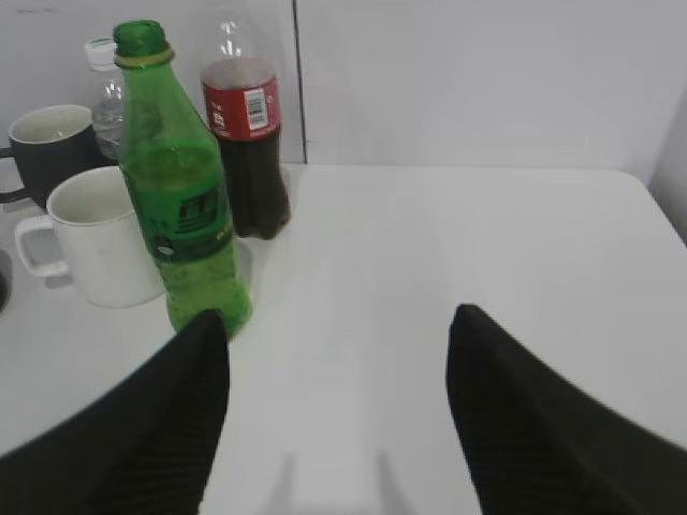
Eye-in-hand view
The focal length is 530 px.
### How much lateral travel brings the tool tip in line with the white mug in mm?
left: 179 millimetres

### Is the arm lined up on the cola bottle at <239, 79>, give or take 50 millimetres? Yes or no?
no

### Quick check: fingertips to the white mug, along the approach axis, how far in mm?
267 millimetres

